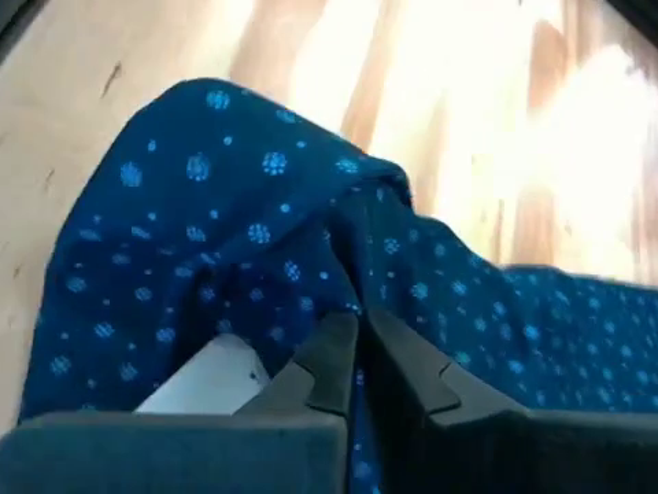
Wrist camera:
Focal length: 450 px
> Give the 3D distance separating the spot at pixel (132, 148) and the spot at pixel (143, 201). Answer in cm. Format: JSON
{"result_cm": 1.5}
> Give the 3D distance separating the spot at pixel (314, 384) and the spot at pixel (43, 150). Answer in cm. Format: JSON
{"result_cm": 13.5}
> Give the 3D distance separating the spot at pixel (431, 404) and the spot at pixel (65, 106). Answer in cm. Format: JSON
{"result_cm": 15.8}
